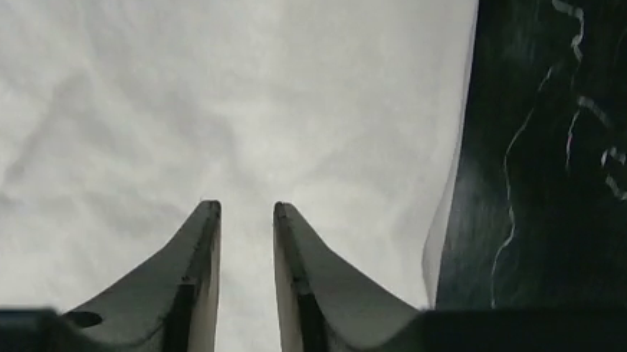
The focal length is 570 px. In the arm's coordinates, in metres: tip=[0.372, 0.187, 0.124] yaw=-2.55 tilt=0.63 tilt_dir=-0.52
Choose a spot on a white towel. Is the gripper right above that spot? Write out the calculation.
White towel: pixel (99, 17)
Where the gripper would land: (327, 109)
Offset right in the image ≈ -0.111 m
Offset up in the image ≈ 0.039 m
Image right, in the arm's axes = (cos(yaw), sin(yaw)) = (cos(-2.55), sin(-2.55)) = (-0.830, -0.558)
Image up, in the arm's axes = (-sin(yaw), cos(yaw)) = (0.558, -0.830)
Move = offset right × image right + offset up × image up = -0.111 × (-0.830, -0.558) + 0.039 × (0.558, -0.830) = (0.114, 0.030) m
Goal = tip + move = (0.372, 0.187) + (0.114, 0.030) = (0.486, 0.217) m
Length of the move = √(0.114² + 0.030²) = 0.118 m
Lined up (within 0.02 m)? 0.118 ≥ 0.02, so no
